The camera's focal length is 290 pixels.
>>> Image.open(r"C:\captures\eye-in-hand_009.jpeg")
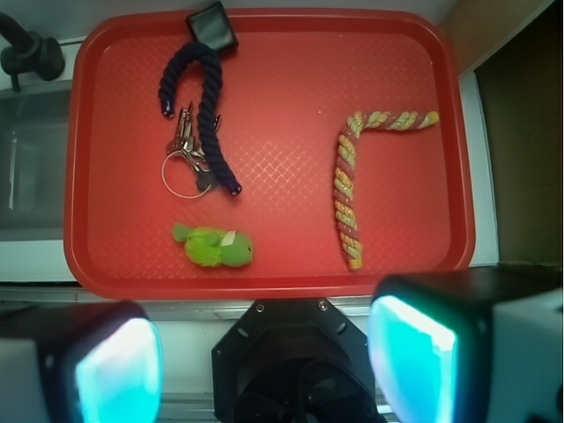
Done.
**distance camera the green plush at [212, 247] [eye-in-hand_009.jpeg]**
Depth: 24.9 cm.

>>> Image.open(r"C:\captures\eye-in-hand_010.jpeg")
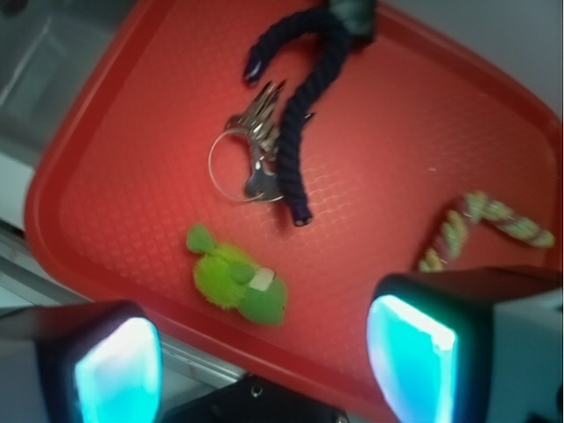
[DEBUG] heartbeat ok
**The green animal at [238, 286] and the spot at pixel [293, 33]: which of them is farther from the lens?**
the spot at pixel [293, 33]

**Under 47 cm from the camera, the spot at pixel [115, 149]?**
Yes.

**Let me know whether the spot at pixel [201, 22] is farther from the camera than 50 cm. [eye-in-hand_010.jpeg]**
No.

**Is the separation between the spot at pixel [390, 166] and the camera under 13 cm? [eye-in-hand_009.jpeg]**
No.

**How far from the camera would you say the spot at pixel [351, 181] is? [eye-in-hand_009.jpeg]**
It's 28.0 cm away.

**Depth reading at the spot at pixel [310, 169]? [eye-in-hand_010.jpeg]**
I'd say 21.2 cm.

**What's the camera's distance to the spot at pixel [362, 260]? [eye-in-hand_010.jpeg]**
Roughly 20.8 cm.

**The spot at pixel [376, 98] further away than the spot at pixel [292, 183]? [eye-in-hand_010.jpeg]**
Yes.

